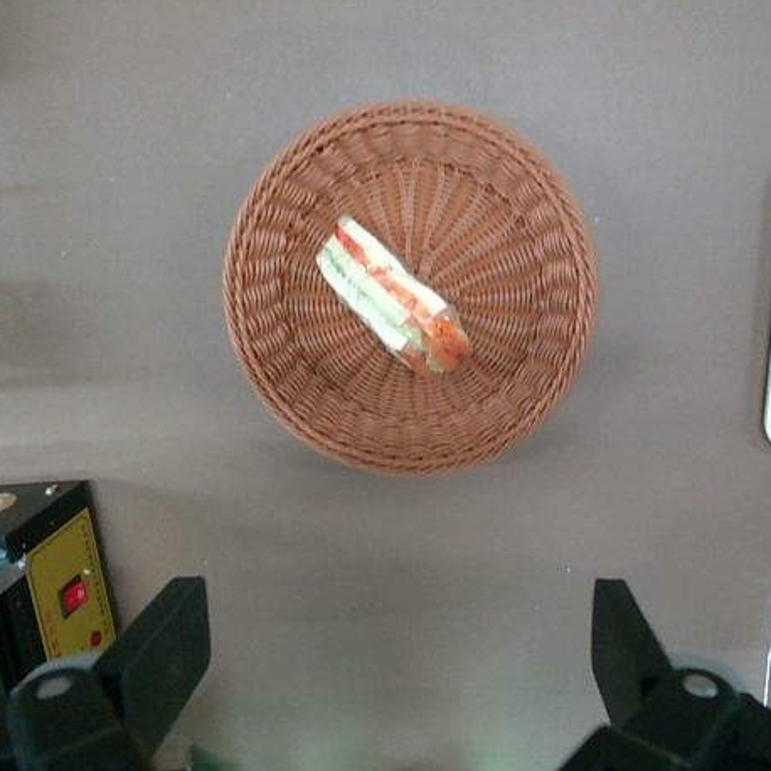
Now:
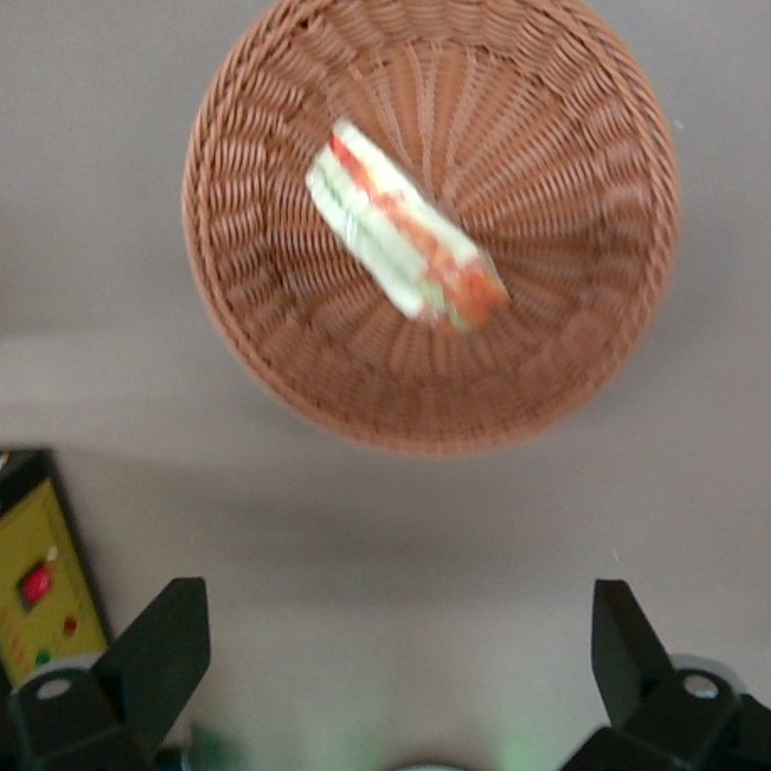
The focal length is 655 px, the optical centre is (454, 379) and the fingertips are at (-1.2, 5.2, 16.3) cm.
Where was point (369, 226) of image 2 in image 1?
[366, 289]
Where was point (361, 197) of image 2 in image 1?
[359, 269]
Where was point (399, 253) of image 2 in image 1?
[388, 307]
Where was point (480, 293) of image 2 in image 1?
[448, 337]
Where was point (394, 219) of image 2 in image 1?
[384, 284]
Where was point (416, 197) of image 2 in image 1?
[401, 268]
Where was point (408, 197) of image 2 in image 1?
[394, 268]
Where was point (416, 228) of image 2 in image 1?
[401, 289]
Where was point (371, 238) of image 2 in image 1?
[367, 297]
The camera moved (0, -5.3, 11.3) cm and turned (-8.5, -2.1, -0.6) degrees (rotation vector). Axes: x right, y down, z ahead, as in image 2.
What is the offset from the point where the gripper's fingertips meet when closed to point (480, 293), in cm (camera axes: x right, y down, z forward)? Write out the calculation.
Same point in image 1: (448, 337)
Lens distortion: small
With the camera's turn undone = (448, 337) rotated by (8.5, 2.1, 0.6) degrees = (473, 238)
Shift in y = 238 − 293 = -55 px
Pixels from centre = 238 − 379 = -141 px
Depth = (focal length × move down − pixels from centre × move ahead) / shift = (655 × (-5.3) − (-141) × 11.3) / (-55) = (-3471.5 − (-1593.3)) / (-55) = -1878.2 / (-55) = 34.1 cm
Right of the camera = (x − centre x) × depth / focal length = (480 − 454) × 34.1 / 655 = 1.4 cm
Down from the camera = (y − centre y) × depth / focal length = (293 − 379) × 34.1 / 655 = -4.5 cm
Offset = (right, down, depth) − fingertips = (1.4, -4.5, 34.1) − (-1.2, 5.2, 16.3) = (2.6, -9.7, 17.8) cm
If I closed now, would that point be between the fingertips? no
